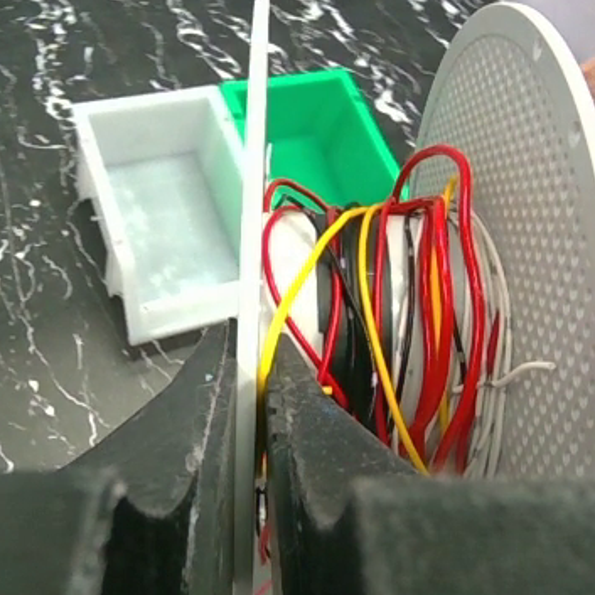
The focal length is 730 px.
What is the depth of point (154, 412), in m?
0.098
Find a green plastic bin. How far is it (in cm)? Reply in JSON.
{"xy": [331, 154], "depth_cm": 67.3}
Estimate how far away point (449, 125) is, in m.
0.203
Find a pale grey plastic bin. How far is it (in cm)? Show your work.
Pixel: (157, 140)
Endpoints: (149, 96), (180, 331)
Span in the image = √((180 - 149)² + (331 - 96)²) = 237 px
Real span ≈ 18.6 cm
Depth = focal length × real span / span in the image = 730 × 18.6 / 237 = 57.3 cm
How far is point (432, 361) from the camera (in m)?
0.163
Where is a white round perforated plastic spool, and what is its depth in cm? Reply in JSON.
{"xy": [509, 110], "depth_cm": 16.7}
